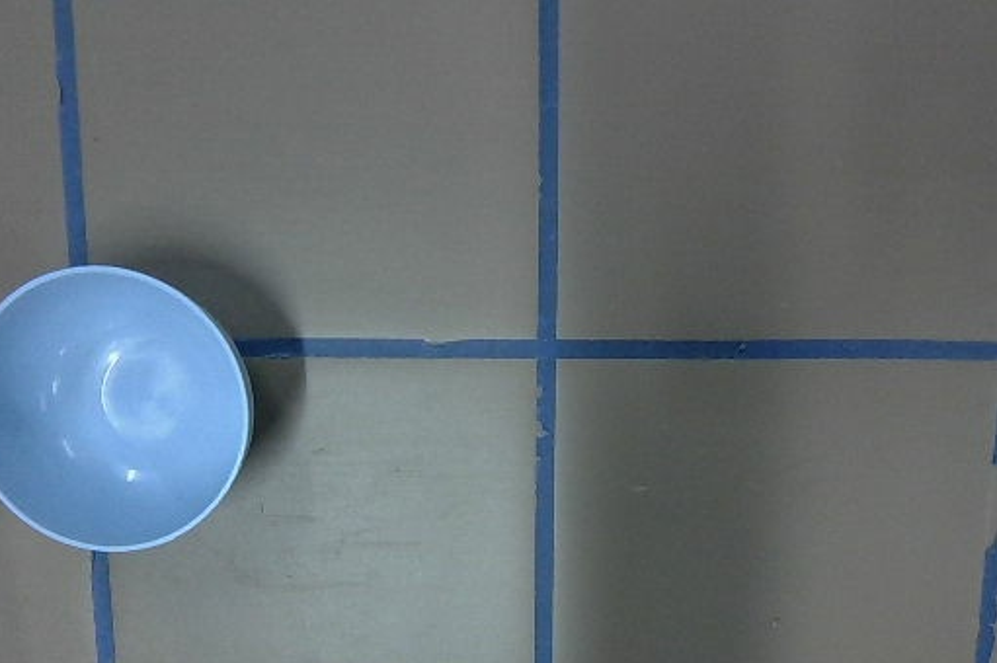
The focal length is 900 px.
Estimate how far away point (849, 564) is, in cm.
48.6
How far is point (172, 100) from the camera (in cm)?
45.4
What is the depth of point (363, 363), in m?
0.474
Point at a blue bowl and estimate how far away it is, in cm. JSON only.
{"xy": [108, 404], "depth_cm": 47.6}
